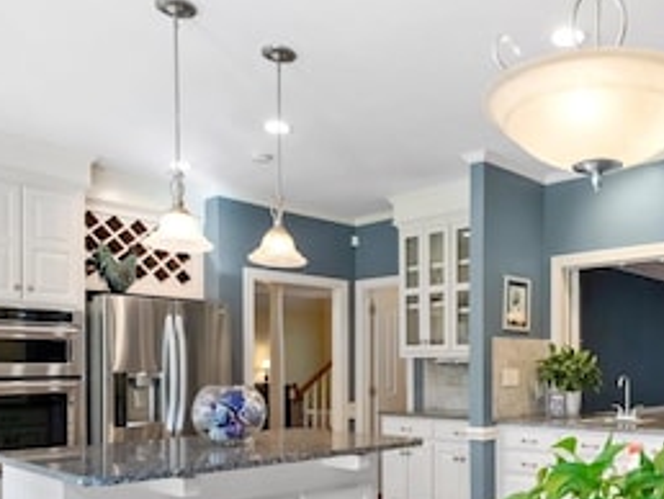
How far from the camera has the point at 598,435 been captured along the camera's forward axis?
389 centimetres

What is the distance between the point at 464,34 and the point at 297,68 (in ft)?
2.82

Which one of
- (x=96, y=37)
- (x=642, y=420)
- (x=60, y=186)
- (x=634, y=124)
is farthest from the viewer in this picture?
(x=60, y=186)

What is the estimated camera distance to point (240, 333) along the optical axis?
5.87 metres

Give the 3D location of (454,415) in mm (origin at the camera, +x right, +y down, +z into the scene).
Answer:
(951, 1295, 5128)

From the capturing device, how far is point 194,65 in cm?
368

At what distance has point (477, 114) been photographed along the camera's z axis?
13.1 feet

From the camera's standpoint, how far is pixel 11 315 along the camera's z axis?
4879 millimetres

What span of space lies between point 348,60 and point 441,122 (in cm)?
88

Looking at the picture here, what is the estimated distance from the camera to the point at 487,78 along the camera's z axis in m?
3.54

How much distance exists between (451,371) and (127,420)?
2.46 metres

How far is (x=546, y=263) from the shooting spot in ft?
16.4

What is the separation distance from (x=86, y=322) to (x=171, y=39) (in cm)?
241

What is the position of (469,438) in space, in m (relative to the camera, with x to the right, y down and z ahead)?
(0.96, 1.33, 4.57)

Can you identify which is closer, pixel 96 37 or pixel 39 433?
pixel 96 37

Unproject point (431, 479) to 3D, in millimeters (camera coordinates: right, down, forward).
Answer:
(745, 1753, 4962)

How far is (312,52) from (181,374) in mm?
1614

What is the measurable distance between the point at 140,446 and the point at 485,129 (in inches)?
103

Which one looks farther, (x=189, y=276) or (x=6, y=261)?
(x=189, y=276)

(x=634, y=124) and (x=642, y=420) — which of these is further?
(x=642, y=420)

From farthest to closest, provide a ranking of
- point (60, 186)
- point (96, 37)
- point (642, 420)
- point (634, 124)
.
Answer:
point (60, 186) > point (642, 420) > point (96, 37) > point (634, 124)

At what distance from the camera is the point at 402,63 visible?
3.45 metres

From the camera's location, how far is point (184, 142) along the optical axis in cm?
486
